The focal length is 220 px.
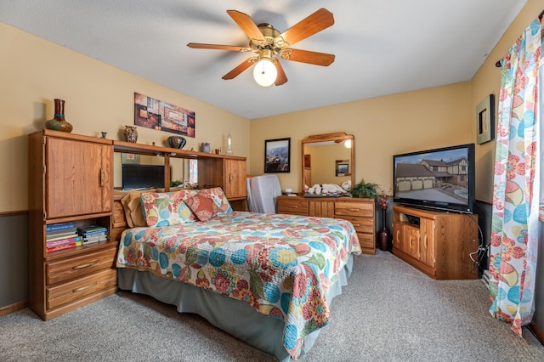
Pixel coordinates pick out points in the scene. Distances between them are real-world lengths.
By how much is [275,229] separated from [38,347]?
1882 millimetres

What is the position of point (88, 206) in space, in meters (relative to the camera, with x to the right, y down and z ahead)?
(-1.71, 0.23, 2.09)

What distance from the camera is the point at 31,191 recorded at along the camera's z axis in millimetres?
1993

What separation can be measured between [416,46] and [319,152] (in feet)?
7.07

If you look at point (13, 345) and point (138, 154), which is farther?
point (138, 154)

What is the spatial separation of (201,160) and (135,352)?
8.65 feet

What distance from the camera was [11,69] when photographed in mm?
1944

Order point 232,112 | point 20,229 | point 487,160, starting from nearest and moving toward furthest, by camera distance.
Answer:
point 20,229, point 487,160, point 232,112

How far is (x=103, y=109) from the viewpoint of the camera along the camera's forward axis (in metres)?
2.54

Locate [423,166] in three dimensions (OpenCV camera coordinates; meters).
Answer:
(2.02, -0.20, 2.98)

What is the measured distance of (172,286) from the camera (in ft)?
6.45

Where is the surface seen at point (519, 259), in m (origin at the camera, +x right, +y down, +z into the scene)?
(1.78, 0.56, 1.61)

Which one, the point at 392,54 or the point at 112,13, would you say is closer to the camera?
the point at 112,13

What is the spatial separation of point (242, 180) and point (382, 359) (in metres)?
3.08

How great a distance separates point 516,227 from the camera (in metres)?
1.62

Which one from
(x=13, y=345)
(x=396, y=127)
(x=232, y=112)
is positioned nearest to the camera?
(x=13, y=345)

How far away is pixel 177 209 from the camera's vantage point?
8.36 feet

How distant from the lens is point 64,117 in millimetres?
2059

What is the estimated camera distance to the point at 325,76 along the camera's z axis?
2855 millimetres

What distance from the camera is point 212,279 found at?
1651mm

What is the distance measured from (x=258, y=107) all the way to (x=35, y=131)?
2.95 metres

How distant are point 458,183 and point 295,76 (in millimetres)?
2310

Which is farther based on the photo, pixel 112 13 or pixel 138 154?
pixel 138 154
